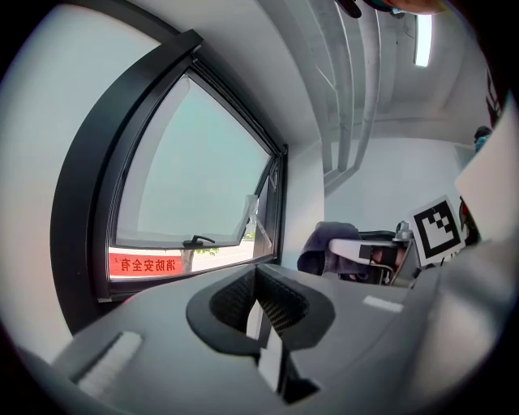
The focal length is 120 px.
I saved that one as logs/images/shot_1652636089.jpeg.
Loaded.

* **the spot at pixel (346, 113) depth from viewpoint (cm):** 70.1
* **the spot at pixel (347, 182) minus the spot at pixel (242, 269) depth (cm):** 147.5
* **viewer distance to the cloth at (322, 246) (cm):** 18.8
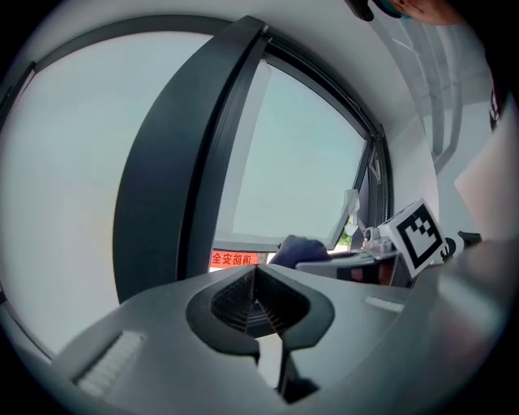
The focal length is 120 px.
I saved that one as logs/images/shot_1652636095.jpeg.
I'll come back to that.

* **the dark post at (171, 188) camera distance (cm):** 10.9
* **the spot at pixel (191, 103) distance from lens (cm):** 10.6
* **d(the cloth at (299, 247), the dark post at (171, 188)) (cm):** 17.4
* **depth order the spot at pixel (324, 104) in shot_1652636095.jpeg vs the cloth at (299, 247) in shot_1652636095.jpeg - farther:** spot at pixel (324, 104) in shot_1652636095.jpeg
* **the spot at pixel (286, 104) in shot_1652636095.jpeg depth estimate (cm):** 39.5
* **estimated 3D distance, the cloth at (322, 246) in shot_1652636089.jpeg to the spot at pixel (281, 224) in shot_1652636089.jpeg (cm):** 64.0
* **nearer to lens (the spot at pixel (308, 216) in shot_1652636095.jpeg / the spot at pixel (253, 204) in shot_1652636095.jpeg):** spot at pixel (253, 204) in shot_1652636095.jpeg
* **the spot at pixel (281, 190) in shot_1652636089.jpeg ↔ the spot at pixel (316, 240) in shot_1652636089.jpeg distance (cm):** 68.9
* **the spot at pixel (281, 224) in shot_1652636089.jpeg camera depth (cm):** 82.3
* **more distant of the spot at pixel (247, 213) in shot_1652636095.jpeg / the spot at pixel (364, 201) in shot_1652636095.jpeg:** spot at pixel (364, 201) in shot_1652636095.jpeg
